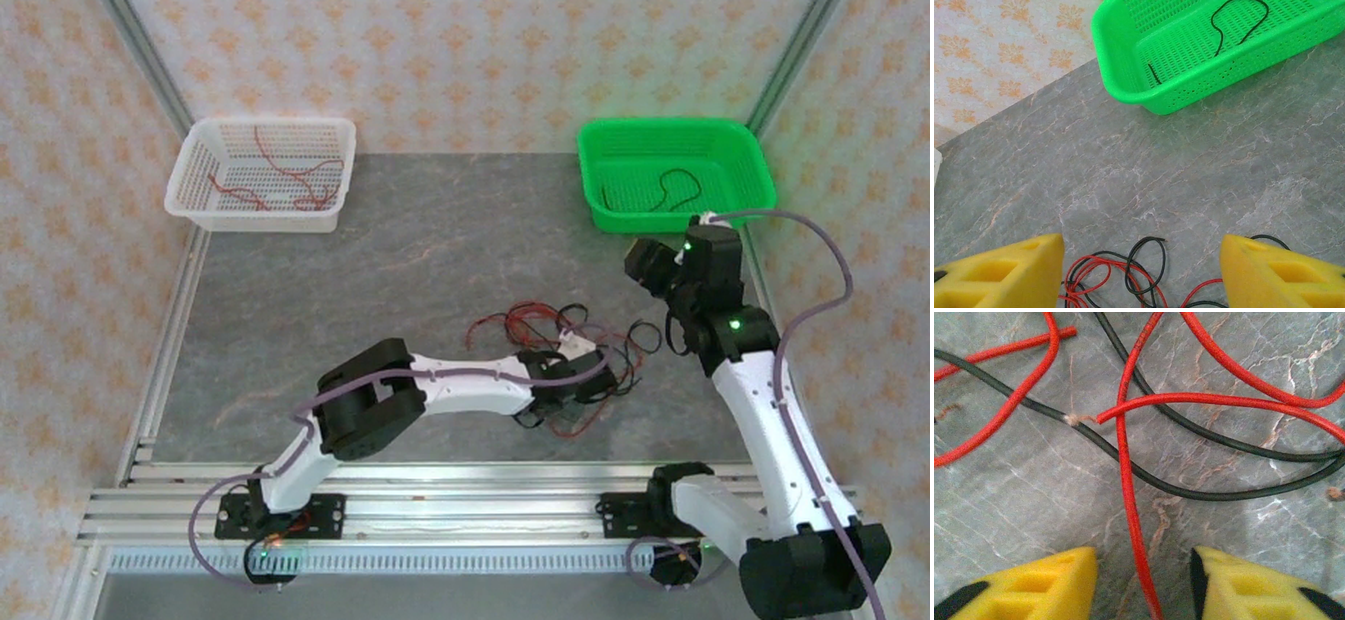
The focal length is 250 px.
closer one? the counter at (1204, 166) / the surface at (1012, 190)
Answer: the counter at (1204, 166)
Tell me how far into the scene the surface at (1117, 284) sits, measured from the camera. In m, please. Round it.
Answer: ~0.33 meters
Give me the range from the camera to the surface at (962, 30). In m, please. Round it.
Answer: ~0.45 meters
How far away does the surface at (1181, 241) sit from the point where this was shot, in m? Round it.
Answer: ~0.32 meters
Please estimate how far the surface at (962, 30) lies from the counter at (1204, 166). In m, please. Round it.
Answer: ~0.48 meters
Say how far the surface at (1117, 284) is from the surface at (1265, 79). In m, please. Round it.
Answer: ~0.35 meters
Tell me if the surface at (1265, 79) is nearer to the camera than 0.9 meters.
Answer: yes
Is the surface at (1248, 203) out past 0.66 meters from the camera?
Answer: no
